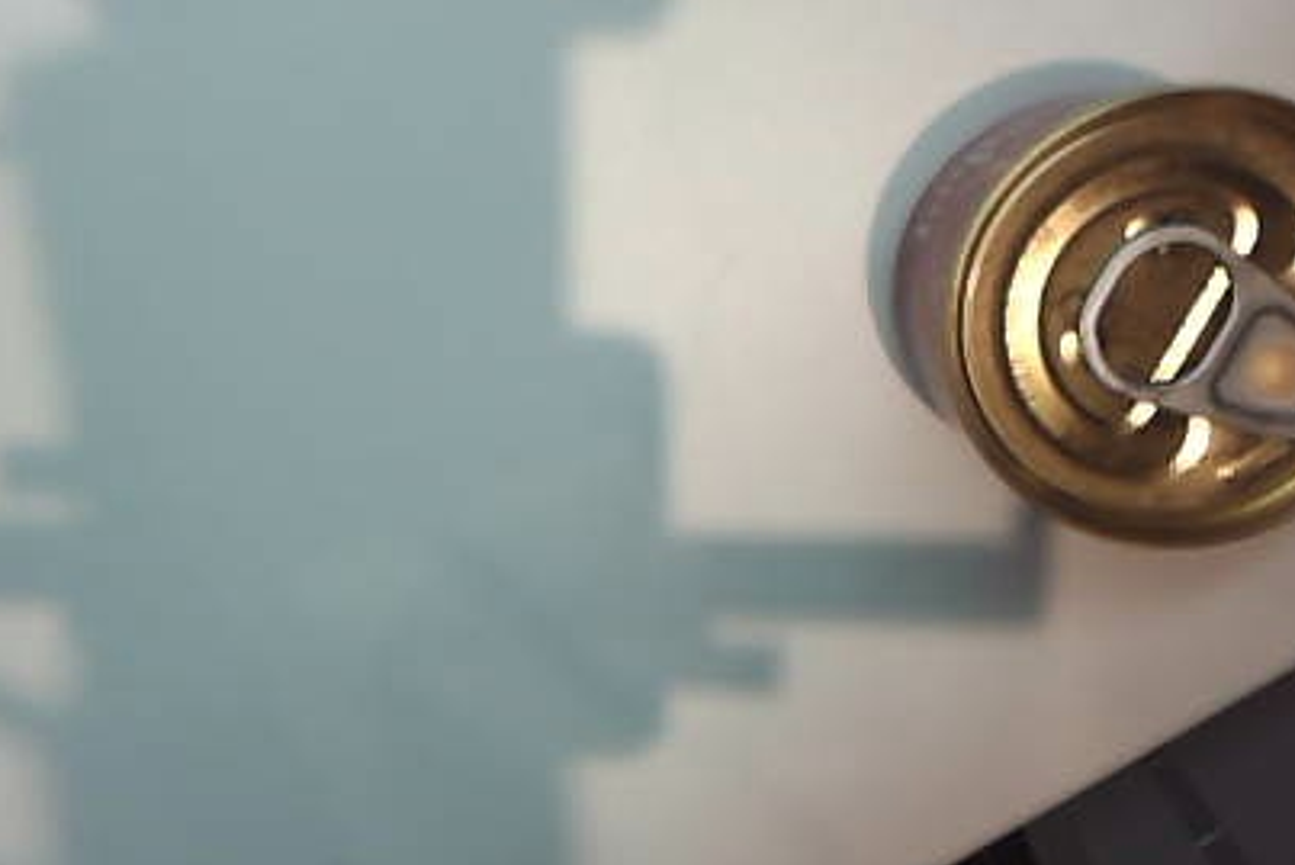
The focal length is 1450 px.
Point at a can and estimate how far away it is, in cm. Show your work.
Position in the image: (1155, 291)
Endpoints: (1152, 91), (1152, 541)
Size in the image = 541 - 91 = 450 px
Real size ≈ 5.4 cm
Distance from the camera = focal length * real size / size in the image = 1450 * 5.4 / 450 = 17.4 cm
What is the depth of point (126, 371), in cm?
21.7
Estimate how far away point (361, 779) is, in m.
0.23
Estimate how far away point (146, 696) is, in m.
0.23
